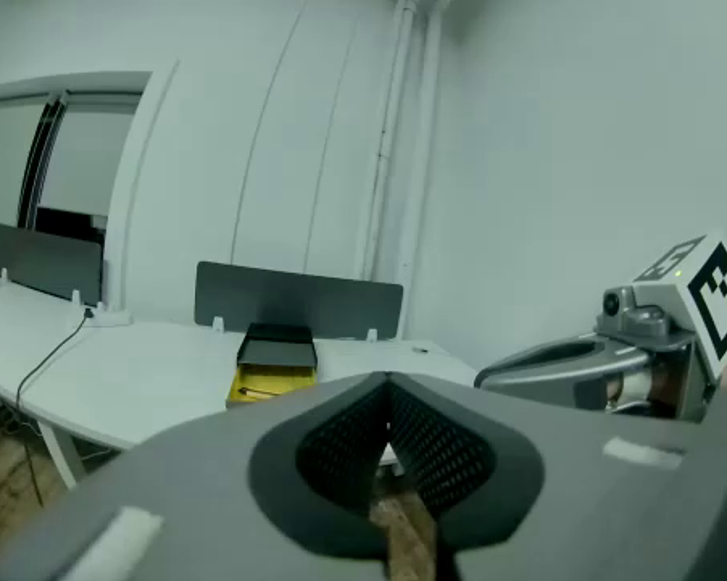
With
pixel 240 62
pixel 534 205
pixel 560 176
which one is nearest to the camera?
pixel 560 176

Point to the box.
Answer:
(274, 365)

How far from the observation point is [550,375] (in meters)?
0.112

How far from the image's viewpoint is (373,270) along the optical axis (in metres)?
1.112

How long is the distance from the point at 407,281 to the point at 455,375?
1.471 ft

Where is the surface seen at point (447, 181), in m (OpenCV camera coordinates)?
(0.428, -0.554, 1.116)

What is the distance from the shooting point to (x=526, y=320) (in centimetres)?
69.9

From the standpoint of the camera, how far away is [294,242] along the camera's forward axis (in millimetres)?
1000

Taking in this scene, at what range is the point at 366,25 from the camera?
86.9 cm

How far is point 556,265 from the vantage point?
0.605 m

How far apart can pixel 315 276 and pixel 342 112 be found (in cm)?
77.5

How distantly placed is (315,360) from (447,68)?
165.8 cm

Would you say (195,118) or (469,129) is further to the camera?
(469,129)

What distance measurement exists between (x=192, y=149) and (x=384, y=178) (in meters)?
0.838

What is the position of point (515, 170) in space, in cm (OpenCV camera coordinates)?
(57.4, -44.4, 74.5)

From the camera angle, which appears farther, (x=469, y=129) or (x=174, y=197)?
(x=469, y=129)

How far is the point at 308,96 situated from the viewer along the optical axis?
889 mm

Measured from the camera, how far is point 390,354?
0.937m
